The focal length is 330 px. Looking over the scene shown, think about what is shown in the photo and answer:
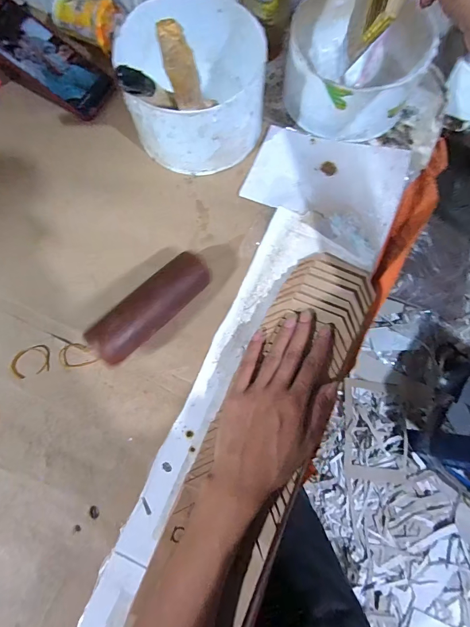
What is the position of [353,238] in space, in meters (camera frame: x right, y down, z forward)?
(0.150, -0.096, 0.415)

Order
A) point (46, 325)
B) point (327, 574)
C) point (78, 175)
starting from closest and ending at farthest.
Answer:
point (46, 325) → point (78, 175) → point (327, 574)

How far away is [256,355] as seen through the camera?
354 millimetres

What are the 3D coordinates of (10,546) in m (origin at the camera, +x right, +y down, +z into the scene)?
(-0.218, 0.225, 0.331)

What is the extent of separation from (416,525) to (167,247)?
1.099m

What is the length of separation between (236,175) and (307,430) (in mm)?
330

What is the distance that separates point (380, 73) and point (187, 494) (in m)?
0.618

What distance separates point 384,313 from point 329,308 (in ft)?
2.979

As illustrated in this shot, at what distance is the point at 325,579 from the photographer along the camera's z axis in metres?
0.487

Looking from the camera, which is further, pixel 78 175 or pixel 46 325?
pixel 78 175

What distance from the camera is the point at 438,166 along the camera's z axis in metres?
0.488

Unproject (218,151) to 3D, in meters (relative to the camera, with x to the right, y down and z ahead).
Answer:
(-0.020, -0.203, 0.408)

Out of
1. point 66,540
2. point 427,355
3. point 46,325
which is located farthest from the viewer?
point 427,355

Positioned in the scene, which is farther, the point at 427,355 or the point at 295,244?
the point at 427,355

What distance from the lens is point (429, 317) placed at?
1.134 m

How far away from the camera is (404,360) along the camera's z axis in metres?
1.112

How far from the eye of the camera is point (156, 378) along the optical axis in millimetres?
373

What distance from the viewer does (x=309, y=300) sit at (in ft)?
1.235

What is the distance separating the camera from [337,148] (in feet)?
1.415

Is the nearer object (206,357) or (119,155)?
(206,357)

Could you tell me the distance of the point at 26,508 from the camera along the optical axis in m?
0.339

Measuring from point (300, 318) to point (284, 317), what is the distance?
0.73 inches

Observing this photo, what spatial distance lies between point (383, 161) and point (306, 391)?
29.8 centimetres
